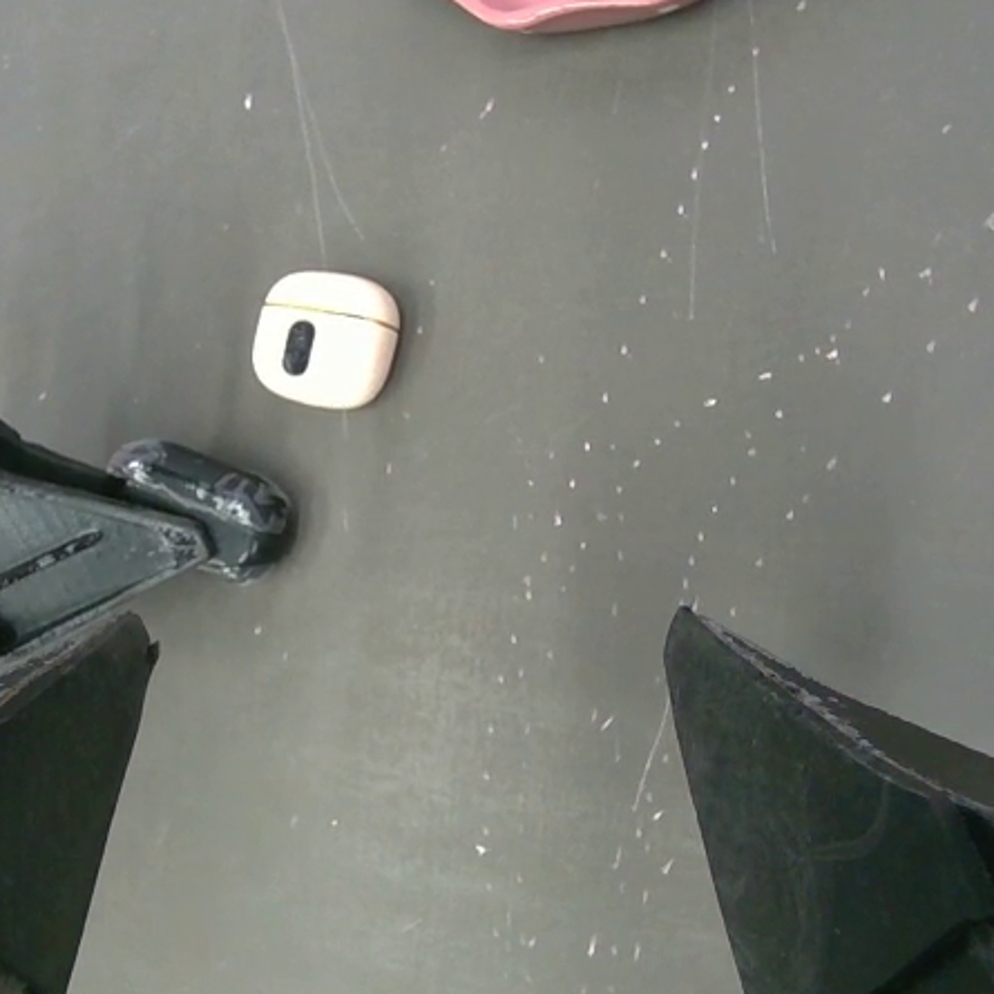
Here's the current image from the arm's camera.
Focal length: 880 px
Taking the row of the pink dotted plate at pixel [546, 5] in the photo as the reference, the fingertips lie below it.
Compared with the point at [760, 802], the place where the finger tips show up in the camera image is higher.
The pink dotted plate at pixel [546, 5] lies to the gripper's right.
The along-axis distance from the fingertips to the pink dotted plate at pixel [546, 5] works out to 20.2 cm.
